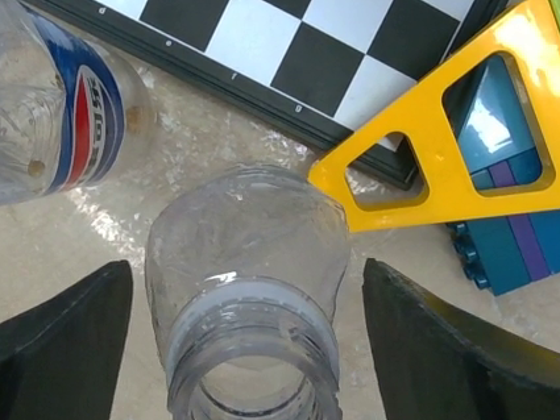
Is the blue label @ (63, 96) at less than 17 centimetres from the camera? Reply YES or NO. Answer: YES
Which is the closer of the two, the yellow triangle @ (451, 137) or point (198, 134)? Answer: the yellow triangle @ (451, 137)
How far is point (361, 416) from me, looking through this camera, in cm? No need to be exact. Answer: 30 centimetres
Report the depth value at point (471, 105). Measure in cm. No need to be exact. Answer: 25 centimetres
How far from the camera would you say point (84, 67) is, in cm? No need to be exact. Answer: 16 centimetres
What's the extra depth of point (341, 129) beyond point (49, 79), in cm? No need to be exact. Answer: 14 centimetres
